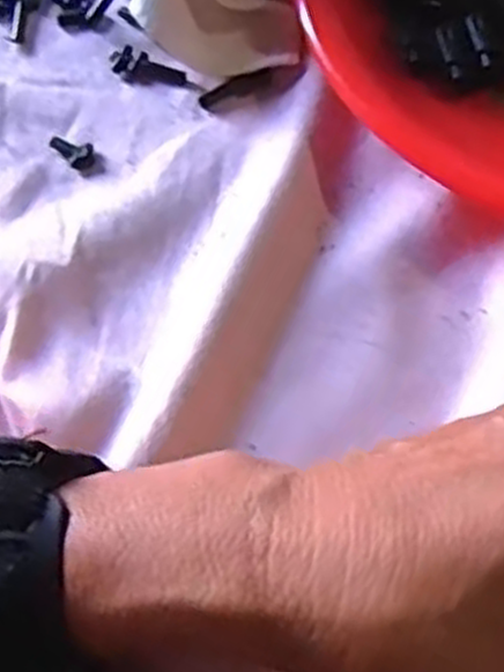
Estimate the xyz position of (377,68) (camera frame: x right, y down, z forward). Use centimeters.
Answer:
(4.5, -9.5, 31.9)

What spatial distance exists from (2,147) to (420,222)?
0.148 metres

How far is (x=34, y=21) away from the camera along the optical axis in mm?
349

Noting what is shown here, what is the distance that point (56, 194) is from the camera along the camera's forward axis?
320 millimetres

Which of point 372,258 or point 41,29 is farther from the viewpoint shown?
point 41,29

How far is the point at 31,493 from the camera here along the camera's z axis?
20.9cm

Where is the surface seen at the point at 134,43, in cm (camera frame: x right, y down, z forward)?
(-4.4, -11.0, 34.7)

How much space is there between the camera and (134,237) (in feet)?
1.011

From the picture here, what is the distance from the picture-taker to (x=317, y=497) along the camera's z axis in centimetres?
20.5

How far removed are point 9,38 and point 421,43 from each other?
0.153 metres

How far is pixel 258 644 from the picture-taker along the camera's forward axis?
0.193 meters

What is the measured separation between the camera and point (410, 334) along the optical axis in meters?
0.291

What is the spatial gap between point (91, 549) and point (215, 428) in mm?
89

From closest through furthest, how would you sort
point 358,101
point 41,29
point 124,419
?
point 124,419, point 358,101, point 41,29

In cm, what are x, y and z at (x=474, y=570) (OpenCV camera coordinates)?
(4.7, 4.9, 18.6)

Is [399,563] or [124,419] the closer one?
[399,563]

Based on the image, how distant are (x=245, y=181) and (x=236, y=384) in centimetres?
7.5

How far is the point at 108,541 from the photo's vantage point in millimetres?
201

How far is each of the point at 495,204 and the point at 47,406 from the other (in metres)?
0.161

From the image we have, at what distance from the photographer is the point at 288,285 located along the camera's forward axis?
11.75 inches

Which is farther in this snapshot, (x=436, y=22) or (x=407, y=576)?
(x=436, y=22)

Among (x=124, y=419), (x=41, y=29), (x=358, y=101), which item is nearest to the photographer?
(x=124, y=419)
